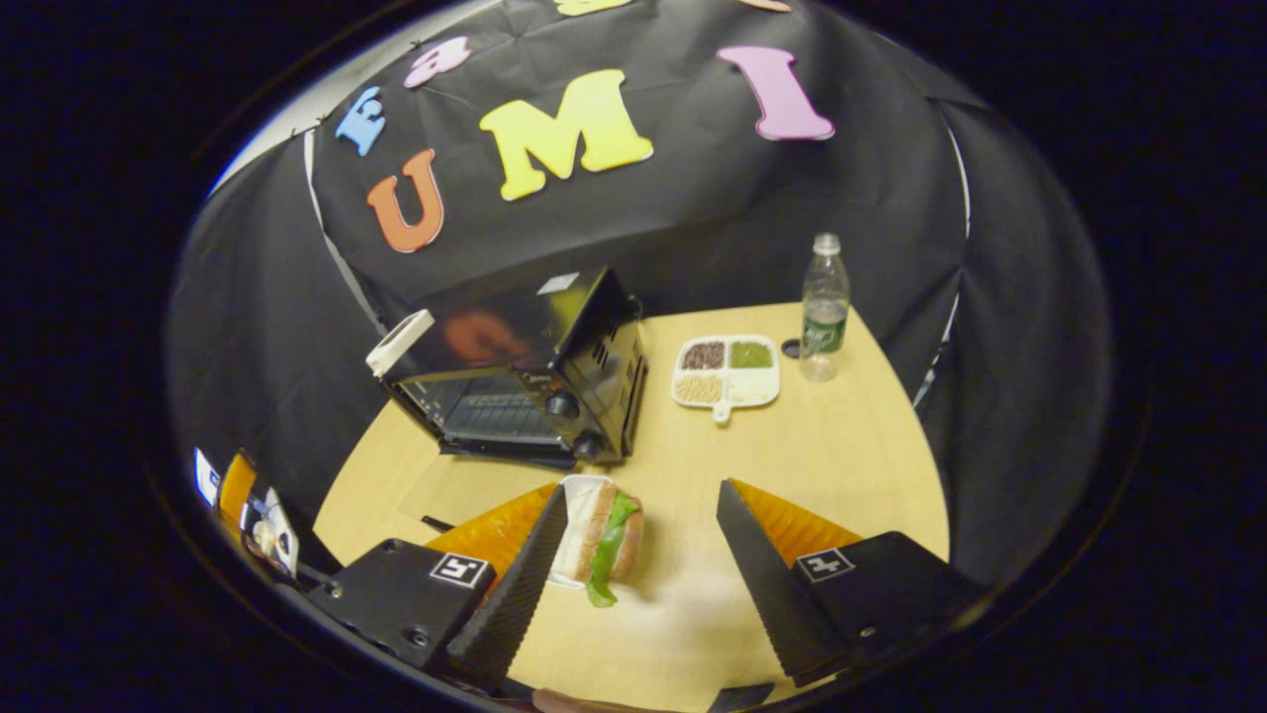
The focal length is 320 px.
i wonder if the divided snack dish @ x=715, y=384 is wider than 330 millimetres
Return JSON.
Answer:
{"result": false}
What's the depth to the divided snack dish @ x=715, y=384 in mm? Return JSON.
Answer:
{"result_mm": 449}
